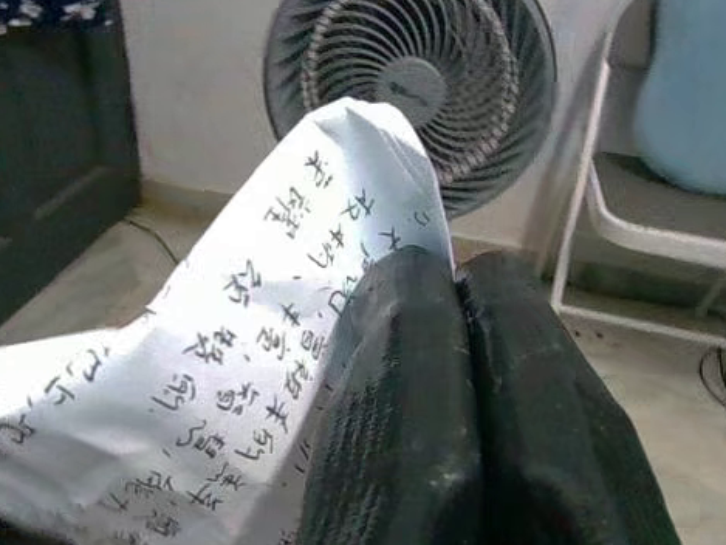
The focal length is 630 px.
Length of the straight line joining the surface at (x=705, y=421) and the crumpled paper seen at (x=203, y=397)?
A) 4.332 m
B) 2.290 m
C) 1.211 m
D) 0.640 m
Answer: C
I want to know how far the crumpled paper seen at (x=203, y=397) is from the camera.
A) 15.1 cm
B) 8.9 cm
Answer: B
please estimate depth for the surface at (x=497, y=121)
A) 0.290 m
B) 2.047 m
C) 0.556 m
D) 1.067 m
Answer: C
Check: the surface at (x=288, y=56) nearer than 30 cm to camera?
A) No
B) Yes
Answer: A
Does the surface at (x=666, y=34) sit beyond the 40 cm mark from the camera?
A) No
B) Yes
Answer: B
